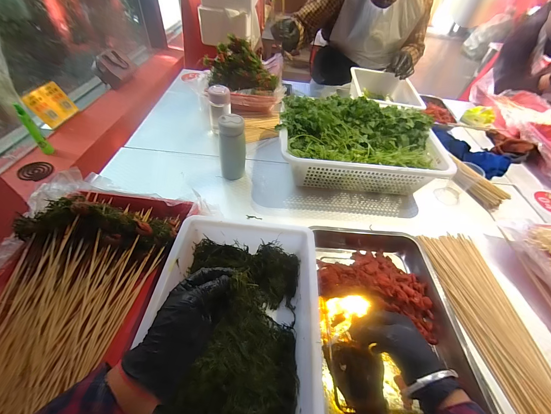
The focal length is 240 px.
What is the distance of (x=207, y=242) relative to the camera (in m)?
0.477

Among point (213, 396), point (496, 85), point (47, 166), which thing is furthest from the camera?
point (496, 85)

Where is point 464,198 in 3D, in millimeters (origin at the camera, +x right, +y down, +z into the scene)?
(534, -25, 685)

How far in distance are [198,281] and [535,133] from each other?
117.3 cm

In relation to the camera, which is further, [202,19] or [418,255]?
[202,19]

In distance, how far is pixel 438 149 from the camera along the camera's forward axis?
0.630 metres

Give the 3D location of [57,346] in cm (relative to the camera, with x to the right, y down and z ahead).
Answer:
(-28.9, 18.5, 32.1)

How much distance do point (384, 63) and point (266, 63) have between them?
1.670 ft

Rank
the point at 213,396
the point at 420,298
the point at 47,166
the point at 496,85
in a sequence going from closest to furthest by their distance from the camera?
the point at 213,396, the point at 420,298, the point at 47,166, the point at 496,85

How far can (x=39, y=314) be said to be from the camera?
0.329 m

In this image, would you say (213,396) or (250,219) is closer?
(213,396)

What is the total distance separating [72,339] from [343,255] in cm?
47.3

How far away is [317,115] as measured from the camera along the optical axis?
65.1 centimetres

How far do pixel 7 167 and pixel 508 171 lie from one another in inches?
67.78

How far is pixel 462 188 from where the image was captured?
0.692 metres

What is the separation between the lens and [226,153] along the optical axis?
59.7 centimetres

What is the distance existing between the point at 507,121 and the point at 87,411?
1397 mm

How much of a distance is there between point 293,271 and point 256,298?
8.5 centimetres

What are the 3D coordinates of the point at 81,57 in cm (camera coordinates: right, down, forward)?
(-107.4, -82.6, 134.6)

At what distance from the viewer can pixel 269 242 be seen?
0.474m

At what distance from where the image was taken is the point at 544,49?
3.674ft

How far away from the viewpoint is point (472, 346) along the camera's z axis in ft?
1.425

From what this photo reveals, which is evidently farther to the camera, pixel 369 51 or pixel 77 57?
pixel 77 57
